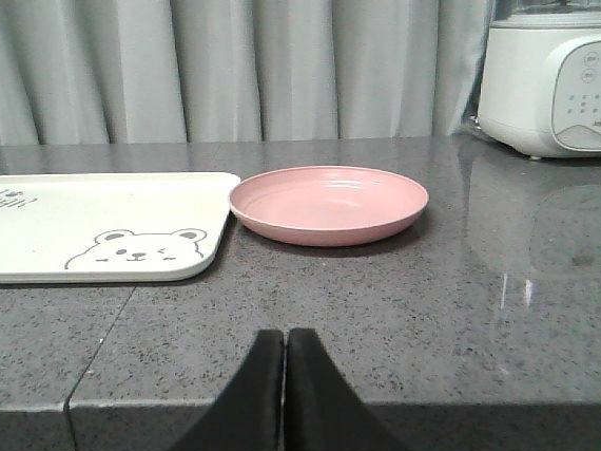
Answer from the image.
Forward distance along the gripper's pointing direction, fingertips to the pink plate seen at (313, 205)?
Approximately 42.6 centimeters.
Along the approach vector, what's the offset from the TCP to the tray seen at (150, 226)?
Roughly 38.5 centimeters ahead of the tips.
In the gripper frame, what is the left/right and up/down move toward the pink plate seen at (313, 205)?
It's 3.2 centimeters right and 9.6 centimeters down.
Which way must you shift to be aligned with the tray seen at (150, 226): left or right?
Left, I think.
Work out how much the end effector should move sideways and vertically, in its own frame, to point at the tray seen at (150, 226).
Move 13.1 centimeters left and 10.5 centimeters down.
